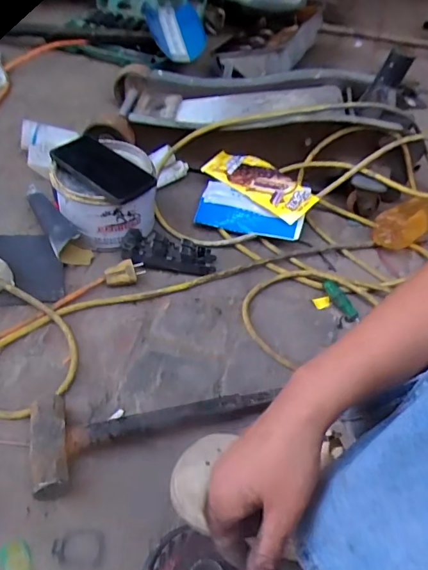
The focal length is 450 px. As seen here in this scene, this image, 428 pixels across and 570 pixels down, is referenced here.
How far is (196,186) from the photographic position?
2.748ft

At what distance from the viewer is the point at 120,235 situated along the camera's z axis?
680mm

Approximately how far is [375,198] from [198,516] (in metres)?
0.585

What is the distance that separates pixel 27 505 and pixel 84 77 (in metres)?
0.934

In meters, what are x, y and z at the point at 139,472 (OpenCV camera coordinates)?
(-0.079, 0.200, 0.483)

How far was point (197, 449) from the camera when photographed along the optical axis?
44.3 cm

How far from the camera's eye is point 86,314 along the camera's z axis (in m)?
0.618

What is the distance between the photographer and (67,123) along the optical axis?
3.328 feet

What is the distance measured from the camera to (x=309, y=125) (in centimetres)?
76.6

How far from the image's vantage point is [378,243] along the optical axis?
0.761 metres

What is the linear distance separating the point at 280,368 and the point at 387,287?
0.761 ft

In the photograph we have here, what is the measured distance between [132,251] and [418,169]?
614 millimetres

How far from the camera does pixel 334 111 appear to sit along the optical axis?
0.749 meters

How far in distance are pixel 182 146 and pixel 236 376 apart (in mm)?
426

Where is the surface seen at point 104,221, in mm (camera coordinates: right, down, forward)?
(-158, -92, 657)

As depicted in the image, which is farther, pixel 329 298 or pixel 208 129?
pixel 208 129

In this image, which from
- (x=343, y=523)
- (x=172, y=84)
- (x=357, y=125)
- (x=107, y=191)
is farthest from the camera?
(x=172, y=84)

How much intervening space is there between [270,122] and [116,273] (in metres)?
0.372

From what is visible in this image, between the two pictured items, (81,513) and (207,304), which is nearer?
(81,513)

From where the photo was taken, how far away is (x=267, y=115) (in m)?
0.772

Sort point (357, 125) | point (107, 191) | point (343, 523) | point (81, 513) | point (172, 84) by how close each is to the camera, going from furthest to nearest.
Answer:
point (172, 84)
point (357, 125)
point (107, 191)
point (81, 513)
point (343, 523)

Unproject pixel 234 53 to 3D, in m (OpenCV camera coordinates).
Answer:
(0.047, -0.536, 1.052)

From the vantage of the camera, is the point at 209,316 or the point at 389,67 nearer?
the point at 209,316
